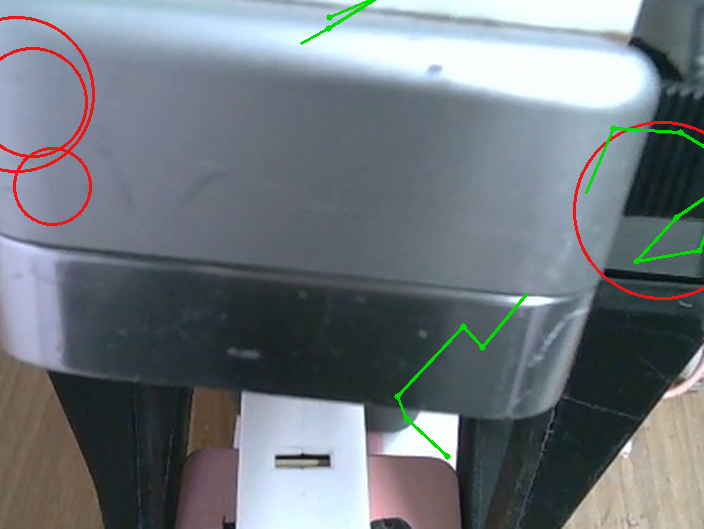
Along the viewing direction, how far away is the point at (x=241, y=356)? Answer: About 7 centimetres.
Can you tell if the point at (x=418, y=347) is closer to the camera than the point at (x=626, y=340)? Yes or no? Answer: Yes
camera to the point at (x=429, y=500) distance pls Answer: Roughly 14 centimetres from the viewpoint.
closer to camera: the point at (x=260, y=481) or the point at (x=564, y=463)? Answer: That's the point at (x=260, y=481).
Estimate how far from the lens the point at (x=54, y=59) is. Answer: Estimated at 6 centimetres.
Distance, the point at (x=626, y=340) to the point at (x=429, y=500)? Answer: roughly 6 centimetres
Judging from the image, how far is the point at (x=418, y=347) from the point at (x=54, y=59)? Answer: Estimated: 4 centimetres.
